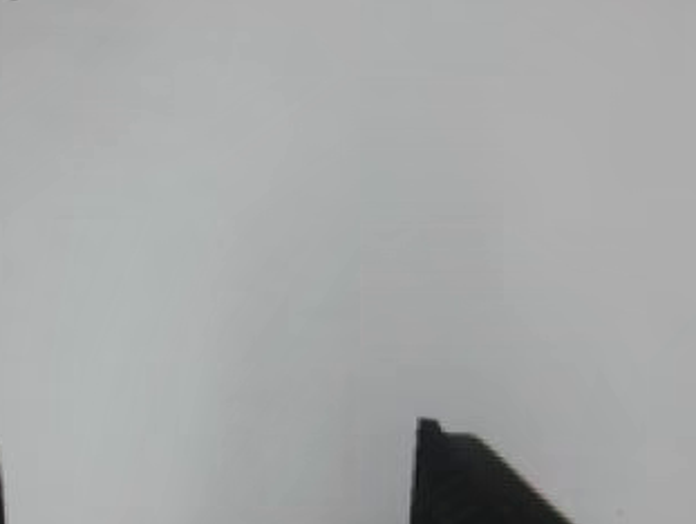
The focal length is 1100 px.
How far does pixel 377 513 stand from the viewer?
0.341 metres

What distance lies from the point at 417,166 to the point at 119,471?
16.3 centimetres

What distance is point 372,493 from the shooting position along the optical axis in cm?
34.5

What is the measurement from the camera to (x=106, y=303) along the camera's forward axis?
37.7 centimetres

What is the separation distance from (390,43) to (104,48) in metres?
0.118

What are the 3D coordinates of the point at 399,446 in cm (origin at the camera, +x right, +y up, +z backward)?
(1.6, -5.9, -35.5)

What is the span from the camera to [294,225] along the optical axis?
1.320 feet

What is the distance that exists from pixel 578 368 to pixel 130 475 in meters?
0.152

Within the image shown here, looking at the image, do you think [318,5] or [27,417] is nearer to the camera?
[27,417]

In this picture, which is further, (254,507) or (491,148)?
(491,148)

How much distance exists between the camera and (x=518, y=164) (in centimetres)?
42.7

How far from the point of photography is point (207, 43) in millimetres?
454

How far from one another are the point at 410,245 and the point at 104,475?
13.8cm

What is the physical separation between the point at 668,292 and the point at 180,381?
0.564 ft

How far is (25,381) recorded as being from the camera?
1.167 ft

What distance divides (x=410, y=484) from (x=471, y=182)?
0.413 feet

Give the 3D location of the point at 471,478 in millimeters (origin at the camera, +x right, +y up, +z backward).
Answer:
(12, -21, -106)

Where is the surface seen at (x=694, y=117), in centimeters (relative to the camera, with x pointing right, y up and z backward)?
(13.2, 5.5, -44.6)

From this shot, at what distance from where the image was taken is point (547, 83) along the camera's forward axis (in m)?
0.452

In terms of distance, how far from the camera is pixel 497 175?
42.3 cm

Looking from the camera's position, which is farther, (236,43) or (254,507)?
(236,43)
